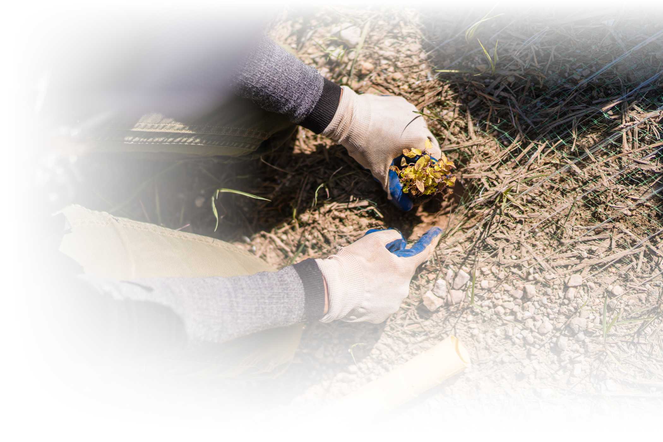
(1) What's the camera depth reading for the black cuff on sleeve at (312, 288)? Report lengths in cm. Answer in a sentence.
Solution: I'd estimate 51.2cm.
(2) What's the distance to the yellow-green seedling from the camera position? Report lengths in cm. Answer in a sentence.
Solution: It's roughly 54.2cm from the lens.
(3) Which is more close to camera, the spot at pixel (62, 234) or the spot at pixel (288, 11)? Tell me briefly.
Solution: the spot at pixel (62, 234)
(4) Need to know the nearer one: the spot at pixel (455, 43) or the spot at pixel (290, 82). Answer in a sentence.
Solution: The spot at pixel (290, 82) is closer to the camera.
